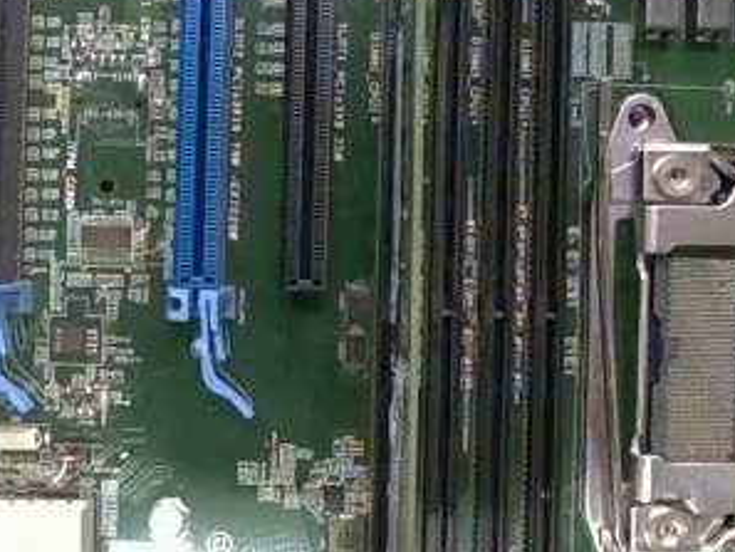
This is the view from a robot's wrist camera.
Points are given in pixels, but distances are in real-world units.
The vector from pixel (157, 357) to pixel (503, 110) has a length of 3.3 in.
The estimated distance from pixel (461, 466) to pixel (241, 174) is 2.9 in.
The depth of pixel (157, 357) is 7.6 in.
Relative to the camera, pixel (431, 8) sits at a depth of 7.6 in.
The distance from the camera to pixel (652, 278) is 7.7 in.
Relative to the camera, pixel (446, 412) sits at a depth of 7.7 in.
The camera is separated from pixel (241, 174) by 7.6 in.
